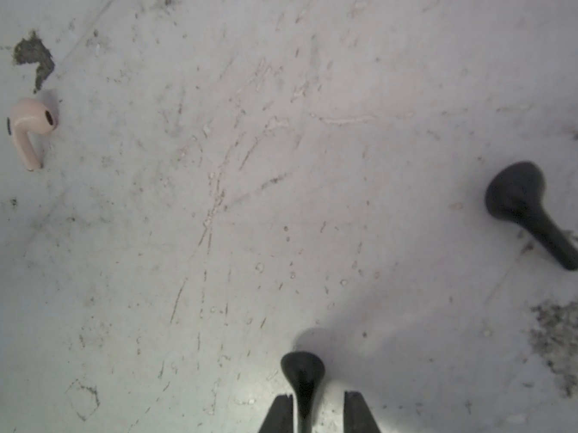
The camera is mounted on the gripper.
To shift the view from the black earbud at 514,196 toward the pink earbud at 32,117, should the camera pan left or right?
left
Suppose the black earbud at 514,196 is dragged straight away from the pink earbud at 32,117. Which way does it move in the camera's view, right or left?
right
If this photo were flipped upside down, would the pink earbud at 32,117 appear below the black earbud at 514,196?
yes
